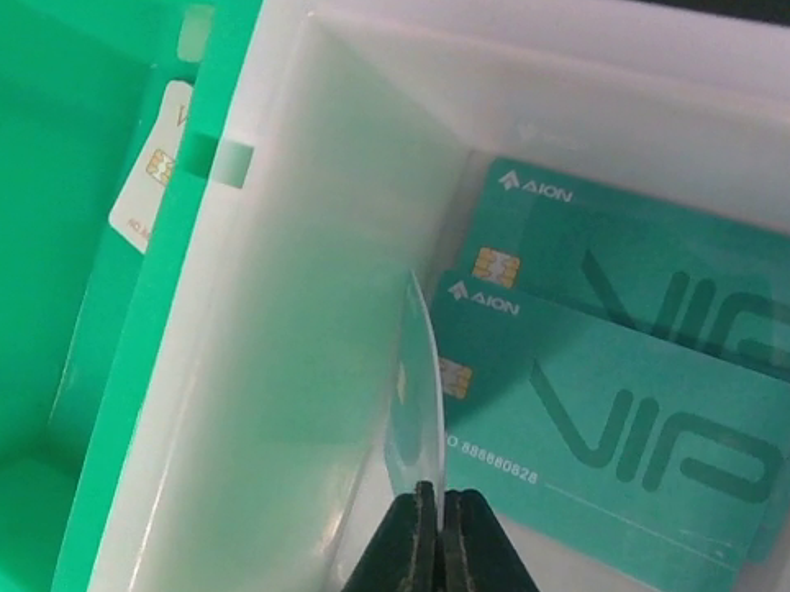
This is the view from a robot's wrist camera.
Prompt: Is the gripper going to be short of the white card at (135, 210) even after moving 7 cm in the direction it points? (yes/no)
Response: Yes

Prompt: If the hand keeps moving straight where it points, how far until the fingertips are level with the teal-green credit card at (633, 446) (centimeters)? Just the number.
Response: 4.6

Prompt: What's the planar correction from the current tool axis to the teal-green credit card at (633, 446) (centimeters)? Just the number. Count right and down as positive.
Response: 4.5, 2.1

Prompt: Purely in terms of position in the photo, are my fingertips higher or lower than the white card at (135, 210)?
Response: Lower

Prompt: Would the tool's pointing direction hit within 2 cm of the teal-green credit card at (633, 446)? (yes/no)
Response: No

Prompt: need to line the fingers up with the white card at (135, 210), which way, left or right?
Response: left

